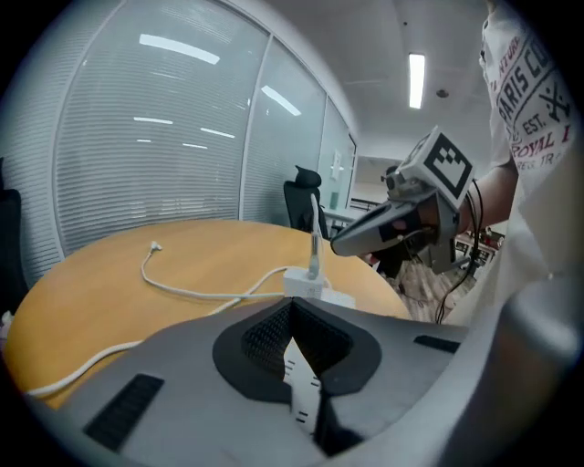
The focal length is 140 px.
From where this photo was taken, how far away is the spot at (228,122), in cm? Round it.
about 65cm

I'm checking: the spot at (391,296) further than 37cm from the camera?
no

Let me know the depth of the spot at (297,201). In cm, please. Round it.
about 107cm

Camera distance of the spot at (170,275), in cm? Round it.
about 22cm

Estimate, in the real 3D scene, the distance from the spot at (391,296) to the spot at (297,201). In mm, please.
about 927mm

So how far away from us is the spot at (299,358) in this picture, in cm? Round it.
about 11cm

